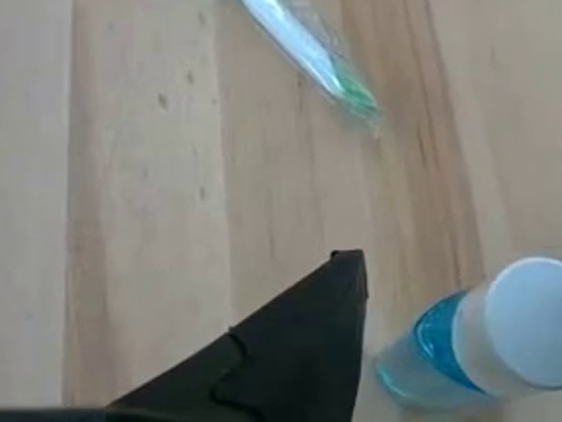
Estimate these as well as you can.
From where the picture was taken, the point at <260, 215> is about 0.206 m away.
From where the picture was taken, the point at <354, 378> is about 0.099 m away.
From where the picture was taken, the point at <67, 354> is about 0.196 m away.
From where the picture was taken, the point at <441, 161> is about 0.210 m away.
